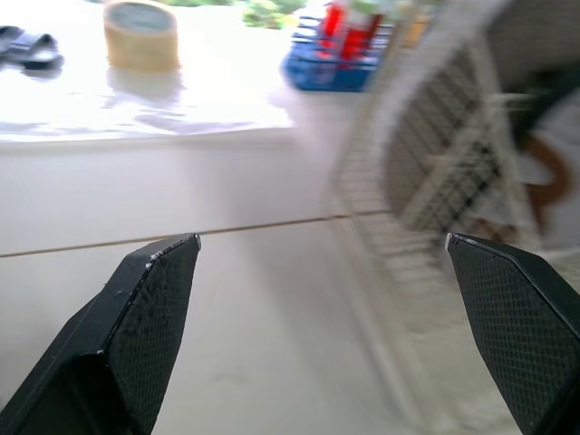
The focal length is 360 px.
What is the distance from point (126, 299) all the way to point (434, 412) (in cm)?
22.4

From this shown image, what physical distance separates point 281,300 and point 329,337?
4.0cm

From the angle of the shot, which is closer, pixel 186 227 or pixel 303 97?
pixel 186 227

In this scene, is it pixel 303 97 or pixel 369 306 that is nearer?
pixel 369 306

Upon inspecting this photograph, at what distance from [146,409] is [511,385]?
2.84 inches

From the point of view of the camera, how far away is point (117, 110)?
1.025 ft

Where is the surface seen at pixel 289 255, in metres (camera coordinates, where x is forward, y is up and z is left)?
(0.266, -0.028, 0.002)

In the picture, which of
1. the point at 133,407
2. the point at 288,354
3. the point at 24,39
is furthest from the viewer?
the point at 24,39

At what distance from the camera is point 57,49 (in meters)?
0.340

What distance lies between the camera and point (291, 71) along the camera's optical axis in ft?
1.319

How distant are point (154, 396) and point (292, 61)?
0.390 meters

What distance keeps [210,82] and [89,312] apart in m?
0.347

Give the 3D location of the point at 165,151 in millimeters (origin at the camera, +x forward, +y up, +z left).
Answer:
(298, 54, 106)

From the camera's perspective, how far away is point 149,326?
0.221ft

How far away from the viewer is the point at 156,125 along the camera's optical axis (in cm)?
31.2

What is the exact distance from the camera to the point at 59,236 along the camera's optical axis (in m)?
0.232

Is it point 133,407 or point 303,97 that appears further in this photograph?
point 303,97

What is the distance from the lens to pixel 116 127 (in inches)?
11.83

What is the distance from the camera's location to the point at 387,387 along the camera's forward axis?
8.84 inches

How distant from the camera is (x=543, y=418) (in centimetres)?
6.3

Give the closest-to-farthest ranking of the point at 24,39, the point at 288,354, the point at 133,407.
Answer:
the point at 133,407
the point at 288,354
the point at 24,39

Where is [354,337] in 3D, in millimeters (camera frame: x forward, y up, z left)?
(240, -81, -42)

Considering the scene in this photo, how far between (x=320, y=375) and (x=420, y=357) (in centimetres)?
7.3
